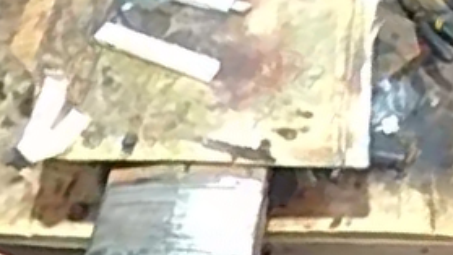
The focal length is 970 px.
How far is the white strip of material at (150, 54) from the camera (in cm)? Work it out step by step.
Opposite edges: (97, 30), (218, 73)
Actual span ≈ 8.3 cm
Span in pixels = √((218 - 97)² + (73 - 30)²) = 128 px
Depth = focal length · actual span / span in pixels = 970 · 8.3 / 128 = 62.9 cm
